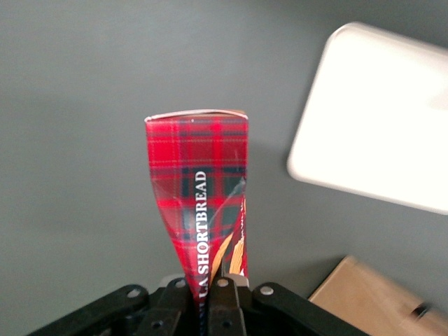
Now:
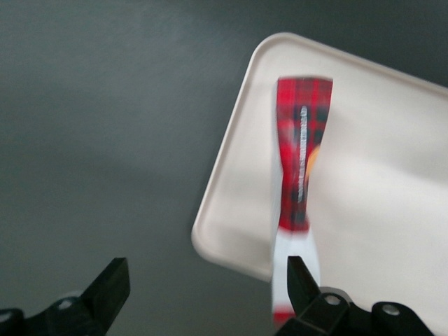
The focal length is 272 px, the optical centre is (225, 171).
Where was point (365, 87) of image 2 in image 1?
[400, 50]
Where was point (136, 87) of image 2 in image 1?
[254, 63]
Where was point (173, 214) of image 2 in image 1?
[279, 147]
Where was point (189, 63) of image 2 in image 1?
[289, 43]
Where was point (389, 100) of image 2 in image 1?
[415, 56]
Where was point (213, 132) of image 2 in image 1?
[305, 89]
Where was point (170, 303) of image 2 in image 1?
[276, 207]
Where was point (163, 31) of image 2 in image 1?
[272, 22]
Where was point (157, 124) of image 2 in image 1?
[268, 87]
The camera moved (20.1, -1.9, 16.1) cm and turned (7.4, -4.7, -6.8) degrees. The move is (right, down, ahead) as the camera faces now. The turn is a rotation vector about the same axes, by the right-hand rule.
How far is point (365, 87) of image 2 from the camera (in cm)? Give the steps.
In image 1: (400, 50)
Lens distortion: small
Corrected for the turn = (400, 50) rotated by (-7.4, 4.7, 6.8) degrees = (436, 107)
Disparity in x = 436 - 365 = 71 px
Pixels from centre = 436 - 225 = 211 px
Depth = (focal length * move right - pixels from centre * move ahead) / disparity = (272 * 20.1 - 211 * 16.1) / 71 = (5467.2 - 3397.1) / 71 = 2070.1 / 71 = 29.2 cm
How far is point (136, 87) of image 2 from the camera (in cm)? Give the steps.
In image 1: (254, 63)
Lens distortion: small
Corrected for the turn = (254, 63) rotated by (-7.4, 4.7, 6.8) degrees = (285, 106)
Disparity in x = 285 - 136 = 149 px
Pixels from centre = 285 - 225 = 60 px
Depth = (focal length * move right - pixels from centre * move ahead) / disparity = (272 * 20.1 - 60 * 16.1) / 149 = (5467.2 - 966) / 149 = 4501.2 / 149 = 30.2 cm
